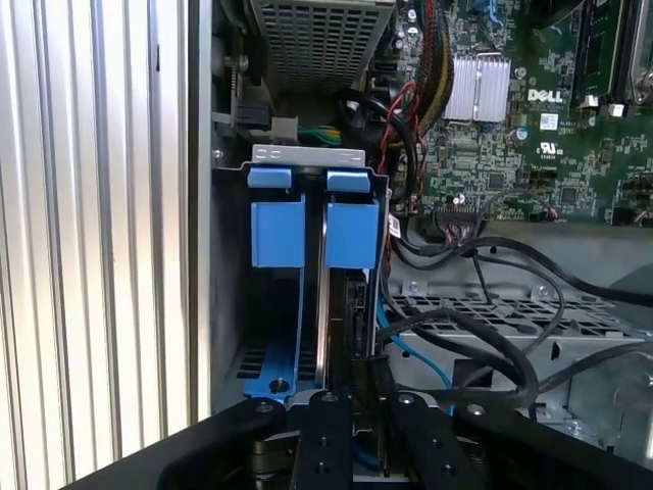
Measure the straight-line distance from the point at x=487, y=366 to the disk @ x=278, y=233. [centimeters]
14.9 cm

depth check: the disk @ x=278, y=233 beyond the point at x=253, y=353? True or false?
False

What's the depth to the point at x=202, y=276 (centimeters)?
15.0 cm

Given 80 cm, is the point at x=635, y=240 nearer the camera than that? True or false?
True

